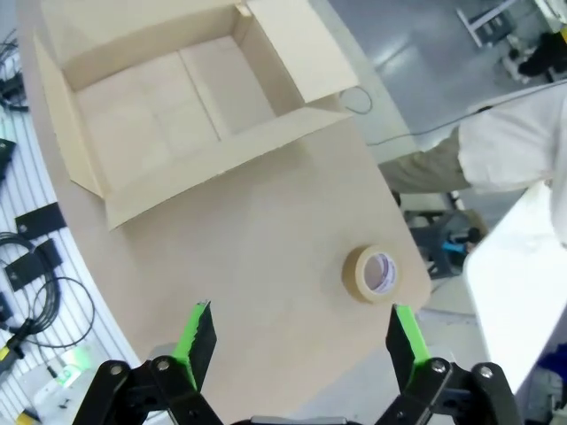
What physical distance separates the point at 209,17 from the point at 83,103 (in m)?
0.283

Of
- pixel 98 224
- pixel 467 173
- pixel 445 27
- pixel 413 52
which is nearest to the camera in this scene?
pixel 98 224

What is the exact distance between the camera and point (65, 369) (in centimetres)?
52.1

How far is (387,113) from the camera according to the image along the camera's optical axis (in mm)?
1840

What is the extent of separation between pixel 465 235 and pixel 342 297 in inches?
36.95

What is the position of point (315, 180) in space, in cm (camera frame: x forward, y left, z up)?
(61.8, -6.0, 7.9)

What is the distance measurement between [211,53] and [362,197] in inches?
16.89

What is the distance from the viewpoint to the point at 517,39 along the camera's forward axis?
2858 mm

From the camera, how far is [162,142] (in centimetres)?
53.1

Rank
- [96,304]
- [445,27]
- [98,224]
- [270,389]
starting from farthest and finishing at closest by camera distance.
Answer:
[445,27]
[96,304]
[270,389]
[98,224]

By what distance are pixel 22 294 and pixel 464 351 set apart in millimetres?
2342

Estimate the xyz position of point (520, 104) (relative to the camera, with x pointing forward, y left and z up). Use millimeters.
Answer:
(730, -704, 346)

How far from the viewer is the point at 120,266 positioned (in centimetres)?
48.7

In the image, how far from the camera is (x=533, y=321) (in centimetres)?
86.3

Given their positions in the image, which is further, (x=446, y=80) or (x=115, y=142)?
(x=446, y=80)

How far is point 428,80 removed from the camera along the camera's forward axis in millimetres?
2034

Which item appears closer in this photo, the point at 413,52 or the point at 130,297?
the point at 130,297

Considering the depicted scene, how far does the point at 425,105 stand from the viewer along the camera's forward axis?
1978mm

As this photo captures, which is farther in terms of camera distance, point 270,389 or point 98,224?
point 270,389

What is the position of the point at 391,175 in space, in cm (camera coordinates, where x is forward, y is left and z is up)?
(130.3, -45.1, 19.1)

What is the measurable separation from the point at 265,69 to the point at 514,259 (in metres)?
0.911

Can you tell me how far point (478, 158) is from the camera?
91.2 centimetres

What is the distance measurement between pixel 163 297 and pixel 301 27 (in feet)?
1.782
